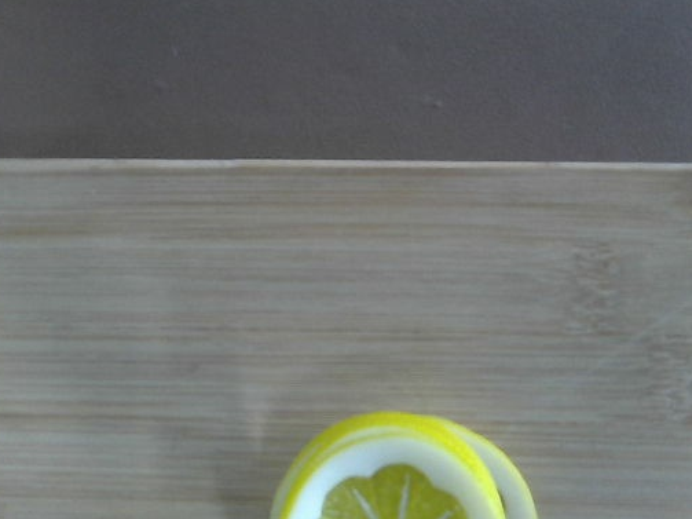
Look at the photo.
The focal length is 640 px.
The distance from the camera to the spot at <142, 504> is 17.0 cm.
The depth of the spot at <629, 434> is 16.4 cm.
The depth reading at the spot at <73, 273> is 16.4 cm.
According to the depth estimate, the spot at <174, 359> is 16.6 cm from the camera.
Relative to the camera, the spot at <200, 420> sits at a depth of 16.7 cm.
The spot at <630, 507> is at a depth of 16.6 cm.
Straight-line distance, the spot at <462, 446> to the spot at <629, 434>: 4.9 cm.
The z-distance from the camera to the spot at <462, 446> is 14.7 cm.
